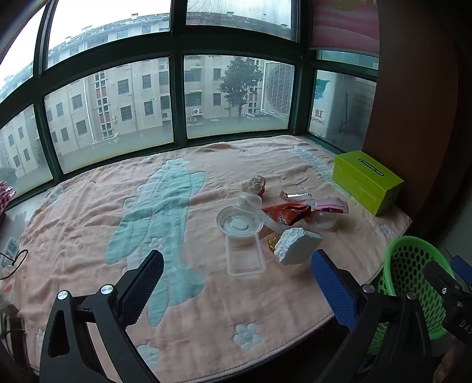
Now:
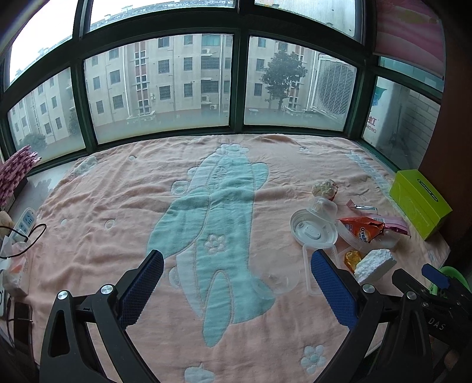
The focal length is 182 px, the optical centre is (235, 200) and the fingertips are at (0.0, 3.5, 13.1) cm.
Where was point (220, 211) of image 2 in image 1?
[161, 218]
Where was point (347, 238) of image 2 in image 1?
[270, 224]
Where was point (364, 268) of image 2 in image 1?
[281, 248]
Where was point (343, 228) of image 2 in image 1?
[266, 216]
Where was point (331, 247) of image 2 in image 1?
[254, 234]
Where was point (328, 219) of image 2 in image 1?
[253, 211]
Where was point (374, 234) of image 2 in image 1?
[291, 216]
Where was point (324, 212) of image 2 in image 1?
[248, 205]
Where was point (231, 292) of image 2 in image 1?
[168, 281]
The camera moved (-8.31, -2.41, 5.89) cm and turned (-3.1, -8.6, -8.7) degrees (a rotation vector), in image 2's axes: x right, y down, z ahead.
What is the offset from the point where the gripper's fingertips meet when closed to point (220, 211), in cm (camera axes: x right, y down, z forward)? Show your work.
Match in image 1: (161, 218)
Lens distortion: too large to triangulate
Depth ≈ 34.8 cm
Right of the camera = (x − centre x) × depth / focal length = (220 − 235) × 34.8 / 182 = -2.9 cm
Down from the camera = (y − centre y) × depth / focal length = (211 − 200) × 34.8 / 182 = 2.1 cm
From the fingertips = (right, down, depth) − fingertips = (-2.9, 2.1, 34.8) − (0.0, 3.5, 13.1) = (-2.9, -1.4, 21.7) cm
Would closing now pinch that exact spot? no
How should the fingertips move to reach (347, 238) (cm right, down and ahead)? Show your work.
Match in image 1: (270, 224)
Lens distortion: too large to triangulate
Depth ≈ 25.9 cm
Right of the camera ≈ 18.8 cm
Down from the camera ≈ 6.3 cm
From the fingertips = (right, down, depth) − fingertips = (18.8, 6.3, 25.9) − (0.0, 3.5, 13.1) = (18.8, 2.8, 12.8) cm
Would closing now pinch that exact spot? no
